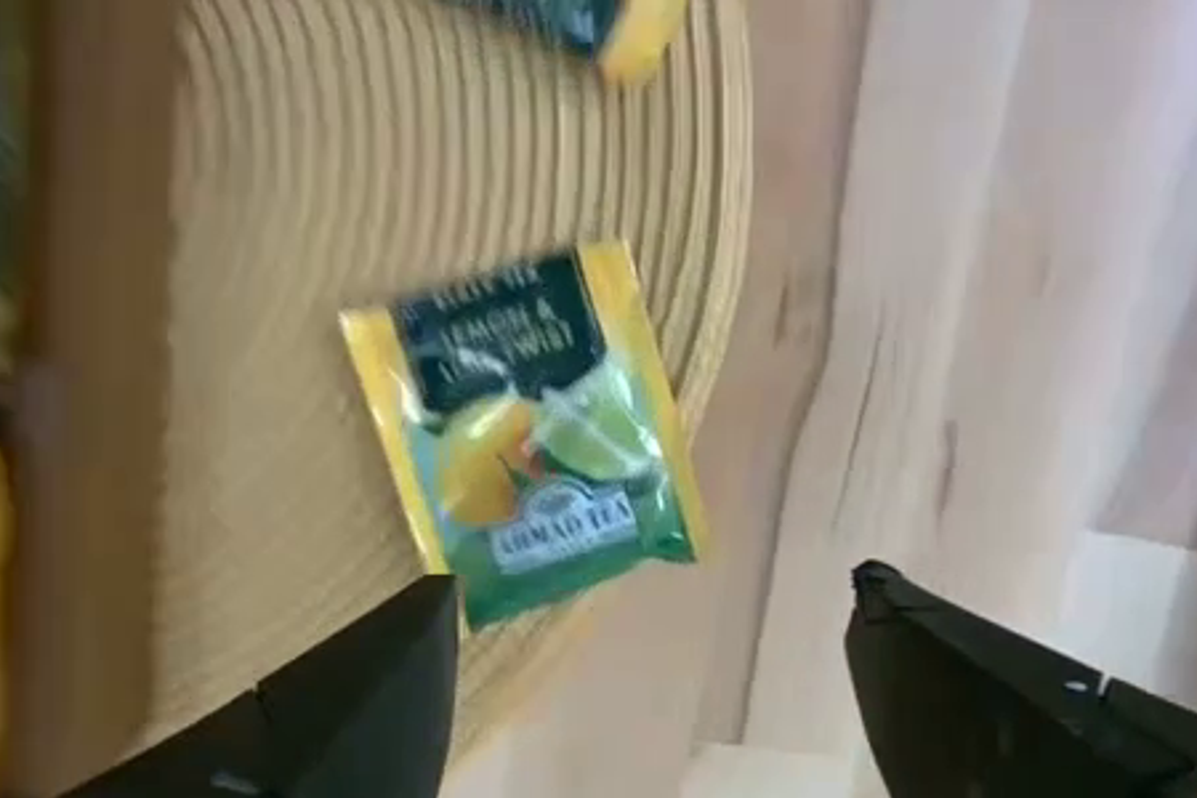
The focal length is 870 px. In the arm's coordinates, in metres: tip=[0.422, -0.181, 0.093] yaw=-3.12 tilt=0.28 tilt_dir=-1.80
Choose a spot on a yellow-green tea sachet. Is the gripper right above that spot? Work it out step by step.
Yellow-green tea sachet: at (522, 437)
Going straight down, the gripper lands at: (610, 522)
Gap right in the picture ≈ -0.020 m
Gap up in the picture ≈ 0.018 m
Picture right, in the arm's axes = (cos(yaw), sin(yaw)) = (cos(-3.12), sin(-3.12)) = (-1.000, -0.022)
Picture up, in the arm's axes = (-sin(yaw), cos(yaw)) = (0.022, -1.000)
Move = gap right · picture right + gap up · picture up = -0.020 · (-1.000, -0.022) + 0.018 · (0.022, -1.000) = (0.020, -0.018) m
Goal = tip + move = (0.422, -0.181) + (0.020, -0.018) = (0.442, -0.199) m
Length of the move = √(0.020² + (-0.018)²) = 0.027 m
Lined up (within 0.02 m)? 0.027 ≥ 0.02, so no
